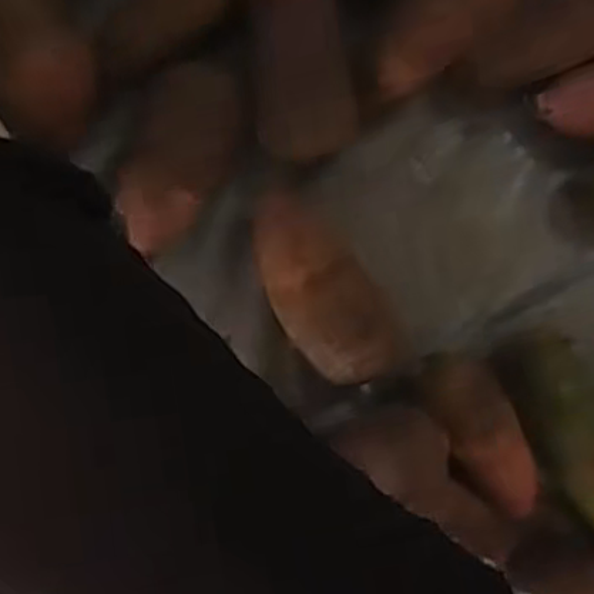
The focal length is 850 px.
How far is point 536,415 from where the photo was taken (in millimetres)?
697

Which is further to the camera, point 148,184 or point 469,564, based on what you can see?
point 148,184

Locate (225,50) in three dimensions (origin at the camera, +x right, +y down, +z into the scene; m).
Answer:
(-0.055, -0.180, 0.652)

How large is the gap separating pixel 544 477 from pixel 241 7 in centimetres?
43.5

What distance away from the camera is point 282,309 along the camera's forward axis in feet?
2.160

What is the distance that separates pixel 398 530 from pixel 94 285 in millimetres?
174

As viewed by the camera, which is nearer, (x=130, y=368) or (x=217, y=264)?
(x=130, y=368)

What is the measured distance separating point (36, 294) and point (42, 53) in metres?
0.369

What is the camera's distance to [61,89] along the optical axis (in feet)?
2.013

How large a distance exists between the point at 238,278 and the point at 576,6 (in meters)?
0.324

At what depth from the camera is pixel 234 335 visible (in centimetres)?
67.9

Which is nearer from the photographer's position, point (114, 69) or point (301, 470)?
point (301, 470)

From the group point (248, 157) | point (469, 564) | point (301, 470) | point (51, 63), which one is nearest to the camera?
point (301, 470)

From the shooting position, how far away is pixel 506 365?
2.305 ft

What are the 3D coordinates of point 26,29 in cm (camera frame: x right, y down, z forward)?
(-19.3, -18.8, 60.4)

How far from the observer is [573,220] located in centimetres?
73.2

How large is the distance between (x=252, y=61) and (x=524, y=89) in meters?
0.225

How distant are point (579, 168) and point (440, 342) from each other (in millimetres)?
175

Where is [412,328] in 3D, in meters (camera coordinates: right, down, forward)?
(0.089, 0.027, 0.703)

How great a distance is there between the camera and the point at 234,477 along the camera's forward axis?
0.327 metres

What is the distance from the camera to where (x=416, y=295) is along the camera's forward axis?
70.6 centimetres

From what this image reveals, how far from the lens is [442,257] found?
0.716m

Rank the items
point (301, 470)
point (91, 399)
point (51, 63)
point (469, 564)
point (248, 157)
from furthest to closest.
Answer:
1. point (248, 157)
2. point (51, 63)
3. point (469, 564)
4. point (301, 470)
5. point (91, 399)
